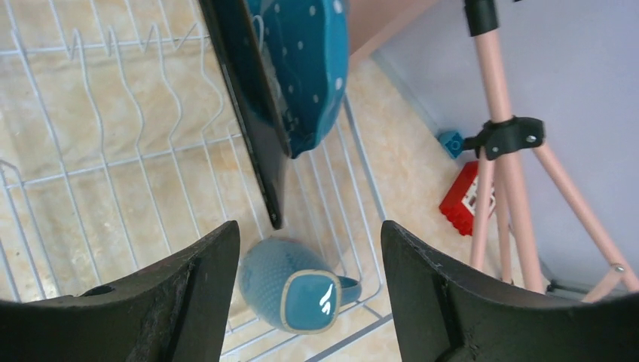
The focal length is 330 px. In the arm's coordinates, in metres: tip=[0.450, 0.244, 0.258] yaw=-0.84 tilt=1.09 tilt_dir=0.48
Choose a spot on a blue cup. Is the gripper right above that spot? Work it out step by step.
Blue cup: at (293, 283)
Spot straight below the gripper: (223, 232)
Offset right in the image ≈ 0.032 m
Offset up in the image ≈ -0.039 m
Image right, in the arm's axes = (cos(yaw), sin(yaw)) = (cos(-0.84), sin(-0.84)) = (0.667, -0.745)
Image up, in the arm's axes = (-sin(yaw), cos(yaw)) = (0.745, 0.667)
Move = offset right * image right + offset up * image up = 0.032 * (0.667, -0.745) + (-0.039) * (0.745, 0.667) = (-0.008, -0.050) m
Goal = tip + move = (0.450, 0.244) + (-0.008, -0.050) = (0.442, 0.194) m
Distance to move = sqrt((-0.008)^2 + (-0.050)^2) = 0.051 m
Lined up (within 0.02 m)? 0.051 >= 0.02, so no
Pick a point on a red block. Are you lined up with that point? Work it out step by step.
Red block: at (461, 200)
Spot straight below the gripper: (223, 232)
Offset right in the image ≈ 0.320 m
Offset up in the image ≈ 0.047 m
Image right, in the arm's axes = (cos(yaw), sin(yaw)) = (cos(-0.84), sin(-0.84)) = (0.667, -0.745)
Image up, in the arm's axes = (-sin(yaw), cos(yaw)) = (0.745, 0.667)
Move = offset right * image right + offset up * image up = 0.320 * (0.667, -0.745) + 0.047 * (0.745, 0.667) = (0.248, -0.207) m
Goal = tip + move = (0.450, 0.244) + (0.248, -0.207) = (0.698, 0.037) m
Distance to move = sqrt(0.248^2 + (-0.207)^2) = 0.323 m
Lined up (within 0.02 m)? 0.323 >= 0.02, so no
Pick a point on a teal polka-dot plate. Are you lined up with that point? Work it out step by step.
Teal polka-dot plate: at (309, 67)
Spot straight below the gripper: (223, 232)
Offset right in the image ≈ 0.032 m
Offset up in the image ≈ 0.124 m
Image right, in the arm's axes = (cos(yaw), sin(yaw)) = (cos(-0.84), sin(-0.84)) = (0.667, -0.745)
Image up, in the arm's axes = (-sin(yaw), cos(yaw)) = (0.745, 0.667)
Move = offset right * image right + offset up * image up = 0.032 * (0.667, -0.745) + 0.124 * (0.745, 0.667) = (0.114, 0.059) m
Goal = tip + move = (0.450, 0.244) + (0.114, 0.059) = (0.564, 0.303) m
Distance to move = sqrt(0.114^2 + 0.059^2) = 0.128 m
Lined up (within 0.02 m)? 0.128 >= 0.02, so no
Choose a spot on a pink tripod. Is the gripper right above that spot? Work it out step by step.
Pink tripod: at (489, 150)
Spot straight below the gripper: (223, 232)
Offset right in the image ≈ 0.211 m
Offset up in the image ≈ 0.077 m
Image right, in the arm's axes = (cos(yaw), sin(yaw)) = (cos(-0.84), sin(-0.84)) = (0.667, -0.745)
Image up, in the arm's axes = (-sin(yaw), cos(yaw)) = (0.745, 0.667)
Move = offset right * image right + offset up * image up = 0.211 * (0.667, -0.745) + 0.077 * (0.745, 0.667) = (0.198, -0.106) m
Goal = tip + move = (0.450, 0.244) + (0.198, -0.106) = (0.648, 0.138) m
Distance to move = sqrt(0.198^2 + (-0.106)^2) = 0.225 m
Lined up (within 0.02 m)? 0.225 >= 0.02, so no
